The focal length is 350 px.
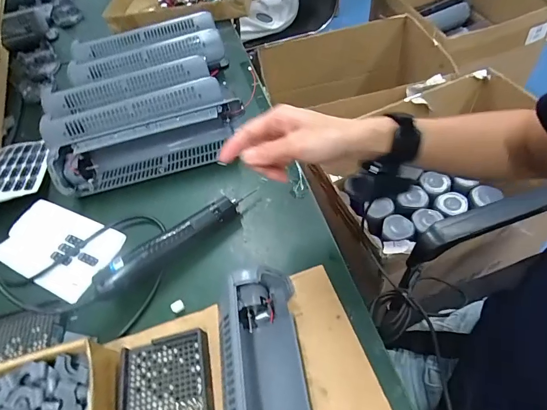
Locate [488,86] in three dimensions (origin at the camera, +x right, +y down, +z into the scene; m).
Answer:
(0.560, -0.307, 0.906)

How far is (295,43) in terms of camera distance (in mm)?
1110

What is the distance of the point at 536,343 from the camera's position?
35.3 cm

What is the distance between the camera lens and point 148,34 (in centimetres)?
72.2

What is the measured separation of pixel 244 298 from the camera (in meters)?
0.354

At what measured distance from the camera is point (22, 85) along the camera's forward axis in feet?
2.543

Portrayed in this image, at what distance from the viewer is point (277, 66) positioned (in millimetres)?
1169

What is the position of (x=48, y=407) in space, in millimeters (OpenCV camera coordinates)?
(-200, 180, 309)

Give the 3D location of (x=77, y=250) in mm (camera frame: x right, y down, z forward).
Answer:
(-280, 65, 497)

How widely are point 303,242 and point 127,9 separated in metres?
1.011

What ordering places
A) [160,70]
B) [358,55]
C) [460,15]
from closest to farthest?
1. [160,70]
2. [358,55]
3. [460,15]

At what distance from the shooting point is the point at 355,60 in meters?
1.132

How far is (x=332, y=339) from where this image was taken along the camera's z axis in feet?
1.219

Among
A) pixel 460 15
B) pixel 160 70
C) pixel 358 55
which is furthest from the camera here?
pixel 460 15

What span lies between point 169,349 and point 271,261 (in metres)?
0.177

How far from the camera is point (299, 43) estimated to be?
3.647 feet

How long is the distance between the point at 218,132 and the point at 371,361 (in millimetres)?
403

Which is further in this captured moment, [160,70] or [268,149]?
[160,70]

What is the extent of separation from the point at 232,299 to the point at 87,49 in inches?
25.70

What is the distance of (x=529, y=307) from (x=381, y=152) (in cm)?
23.2

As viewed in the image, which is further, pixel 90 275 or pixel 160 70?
pixel 160 70

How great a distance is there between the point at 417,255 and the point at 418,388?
18.9 centimetres

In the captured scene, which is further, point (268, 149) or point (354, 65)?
point (354, 65)
